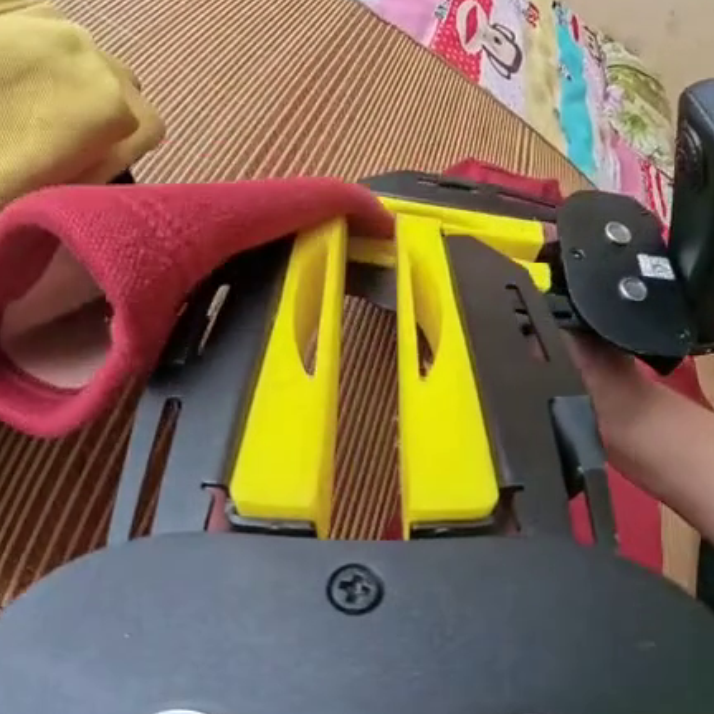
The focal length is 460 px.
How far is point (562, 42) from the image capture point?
1.036 meters

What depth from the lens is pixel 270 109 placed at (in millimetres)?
510

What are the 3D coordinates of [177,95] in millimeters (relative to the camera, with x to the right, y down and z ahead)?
(-212, -287, 453)

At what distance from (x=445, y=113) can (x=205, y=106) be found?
1.309 feet

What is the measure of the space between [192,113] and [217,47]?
122 mm

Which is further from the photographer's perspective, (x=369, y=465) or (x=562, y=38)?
(x=562, y=38)

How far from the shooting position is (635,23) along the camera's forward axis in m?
1.127

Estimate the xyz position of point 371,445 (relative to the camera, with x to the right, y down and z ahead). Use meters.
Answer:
(0.014, 0.091, 0.481)

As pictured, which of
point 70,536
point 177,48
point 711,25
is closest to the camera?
point 70,536

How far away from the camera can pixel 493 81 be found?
776mm

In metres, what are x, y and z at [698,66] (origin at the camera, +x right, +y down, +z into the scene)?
(1.255, -0.962, 1.172)

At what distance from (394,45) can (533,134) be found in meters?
0.321

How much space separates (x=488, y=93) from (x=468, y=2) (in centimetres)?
32.7

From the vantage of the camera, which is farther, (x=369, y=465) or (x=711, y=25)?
(x=711, y=25)

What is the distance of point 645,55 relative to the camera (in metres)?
1.213

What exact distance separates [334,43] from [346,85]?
8.6 centimetres

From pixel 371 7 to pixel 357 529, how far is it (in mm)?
798

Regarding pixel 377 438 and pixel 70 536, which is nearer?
pixel 70 536

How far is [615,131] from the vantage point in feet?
3.504

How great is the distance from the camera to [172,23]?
46.2 centimetres

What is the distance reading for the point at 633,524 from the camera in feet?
2.056

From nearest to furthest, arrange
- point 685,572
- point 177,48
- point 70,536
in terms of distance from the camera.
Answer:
point 70,536
point 177,48
point 685,572

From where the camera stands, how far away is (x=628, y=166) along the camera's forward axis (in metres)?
1.039
